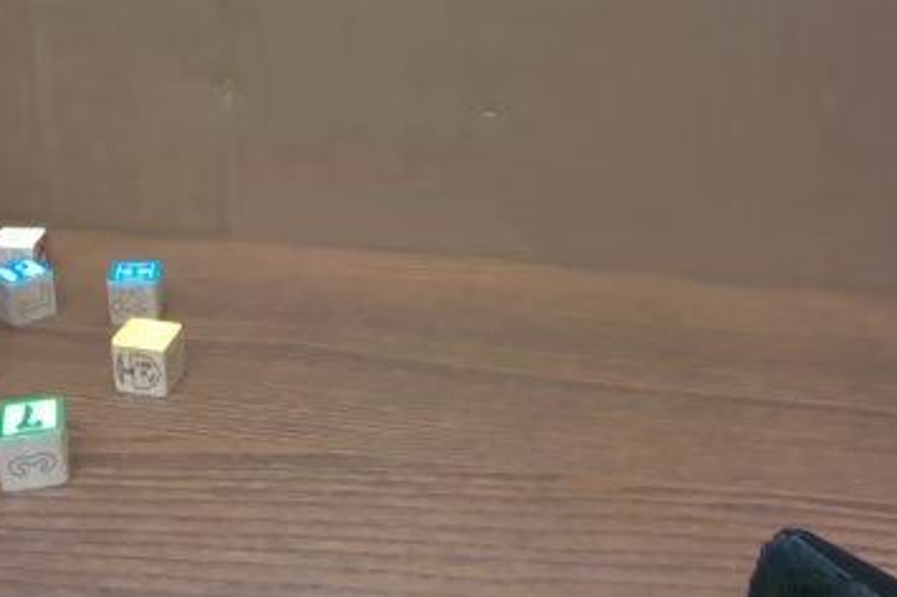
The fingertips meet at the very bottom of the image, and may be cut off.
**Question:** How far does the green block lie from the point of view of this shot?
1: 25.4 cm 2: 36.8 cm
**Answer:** 2

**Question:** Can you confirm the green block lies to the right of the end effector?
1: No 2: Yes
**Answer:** 1

